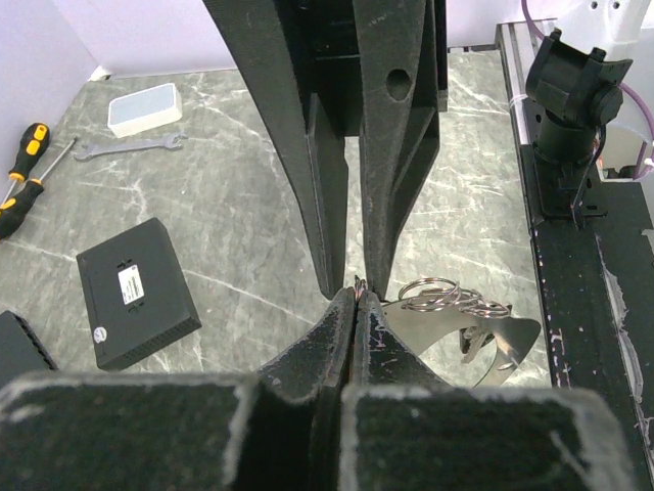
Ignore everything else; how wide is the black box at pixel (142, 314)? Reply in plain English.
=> Best guess: 104 mm.
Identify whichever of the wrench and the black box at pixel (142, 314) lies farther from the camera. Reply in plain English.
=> I'd go with the wrench.
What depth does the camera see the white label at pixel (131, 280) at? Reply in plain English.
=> About 483 mm from the camera.
